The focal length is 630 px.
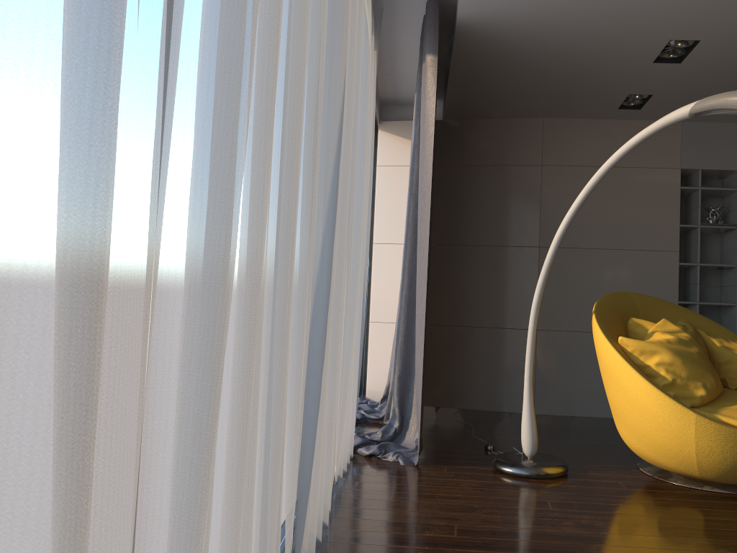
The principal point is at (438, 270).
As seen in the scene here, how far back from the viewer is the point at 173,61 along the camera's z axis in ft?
2.37

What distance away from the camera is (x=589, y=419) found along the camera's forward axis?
512 cm

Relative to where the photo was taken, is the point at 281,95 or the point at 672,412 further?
the point at 672,412

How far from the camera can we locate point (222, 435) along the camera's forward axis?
40.2 inches

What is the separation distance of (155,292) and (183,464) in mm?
234

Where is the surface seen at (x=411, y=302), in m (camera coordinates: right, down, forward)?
(-0.16, 0.20, 3.85)

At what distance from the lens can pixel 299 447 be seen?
5.23 feet

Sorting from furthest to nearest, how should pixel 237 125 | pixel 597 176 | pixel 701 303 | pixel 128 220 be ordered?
pixel 701 303
pixel 597 176
pixel 237 125
pixel 128 220

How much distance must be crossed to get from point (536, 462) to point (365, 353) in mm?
2652

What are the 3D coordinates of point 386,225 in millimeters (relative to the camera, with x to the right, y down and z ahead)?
(-455, -395, 5624)

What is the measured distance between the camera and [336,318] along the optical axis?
7.93 feet

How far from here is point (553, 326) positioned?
528 centimetres

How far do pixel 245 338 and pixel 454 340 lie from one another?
443 cm

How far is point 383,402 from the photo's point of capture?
16.3ft

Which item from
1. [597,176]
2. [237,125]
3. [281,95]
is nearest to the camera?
[237,125]

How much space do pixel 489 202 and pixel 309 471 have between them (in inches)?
152

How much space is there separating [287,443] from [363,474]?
5.68 feet

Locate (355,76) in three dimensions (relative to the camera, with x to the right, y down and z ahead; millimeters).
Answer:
(-350, -826, 2705)

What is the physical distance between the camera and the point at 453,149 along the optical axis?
5.54 m

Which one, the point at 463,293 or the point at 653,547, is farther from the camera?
the point at 463,293

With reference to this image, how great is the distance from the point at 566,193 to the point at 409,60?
1.70 metres

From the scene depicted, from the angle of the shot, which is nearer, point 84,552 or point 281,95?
point 84,552

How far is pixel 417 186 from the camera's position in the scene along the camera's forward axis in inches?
153
